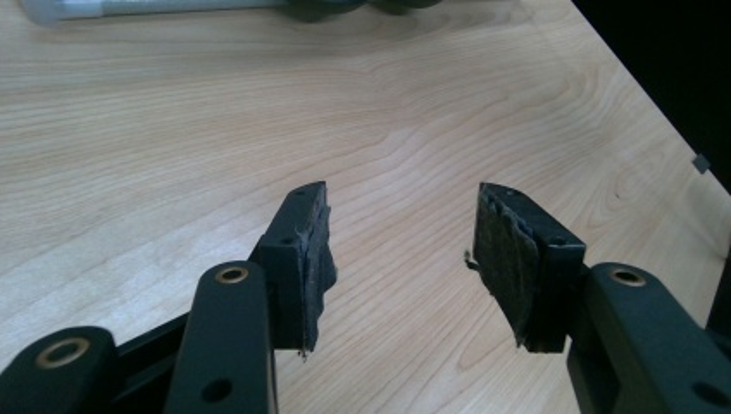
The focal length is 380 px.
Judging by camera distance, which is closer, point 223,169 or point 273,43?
point 223,169

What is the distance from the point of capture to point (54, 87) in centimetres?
15.4

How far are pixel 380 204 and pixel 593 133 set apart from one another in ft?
0.975

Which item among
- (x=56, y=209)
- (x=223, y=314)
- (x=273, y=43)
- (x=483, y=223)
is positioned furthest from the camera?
(x=273, y=43)

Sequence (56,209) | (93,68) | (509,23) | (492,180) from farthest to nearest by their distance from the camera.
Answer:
1. (509,23)
2. (492,180)
3. (93,68)
4. (56,209)

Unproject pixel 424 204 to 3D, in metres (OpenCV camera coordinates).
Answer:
(0.036, -0.002, 0.226)

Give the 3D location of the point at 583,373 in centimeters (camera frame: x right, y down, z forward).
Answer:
(4.0, 3.1, 6.9)

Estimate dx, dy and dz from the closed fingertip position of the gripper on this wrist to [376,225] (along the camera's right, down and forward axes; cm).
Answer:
(-0.4, 0.8, 9.0)

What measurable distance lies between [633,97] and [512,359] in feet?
1.517

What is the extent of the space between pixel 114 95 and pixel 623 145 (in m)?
0.462

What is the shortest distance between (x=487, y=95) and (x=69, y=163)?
0.288 metres

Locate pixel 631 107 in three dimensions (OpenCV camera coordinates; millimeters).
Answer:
(339, -127, 473)

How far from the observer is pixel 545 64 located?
0.403 meters

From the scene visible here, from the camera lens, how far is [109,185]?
0.148 meters

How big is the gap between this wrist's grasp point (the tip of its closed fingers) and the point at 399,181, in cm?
11.4

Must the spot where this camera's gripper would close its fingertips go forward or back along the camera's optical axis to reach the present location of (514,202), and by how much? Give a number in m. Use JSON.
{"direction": "back", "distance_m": 0.020}

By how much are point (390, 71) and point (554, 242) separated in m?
0.220

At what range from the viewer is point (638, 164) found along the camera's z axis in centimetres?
40.3

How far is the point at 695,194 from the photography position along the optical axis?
446mm

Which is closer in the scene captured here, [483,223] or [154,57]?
[483,223]

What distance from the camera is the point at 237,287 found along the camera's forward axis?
68 millimetres

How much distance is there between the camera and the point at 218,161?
17.5 cm

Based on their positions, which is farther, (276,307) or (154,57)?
(154,57)

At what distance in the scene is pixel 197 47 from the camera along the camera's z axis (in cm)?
19.7

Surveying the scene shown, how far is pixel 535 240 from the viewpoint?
77 millimetres

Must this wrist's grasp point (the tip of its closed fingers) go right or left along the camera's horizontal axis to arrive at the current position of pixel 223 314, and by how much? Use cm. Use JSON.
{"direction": "left", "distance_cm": 3.3}

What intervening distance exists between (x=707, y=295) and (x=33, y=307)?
0.485m
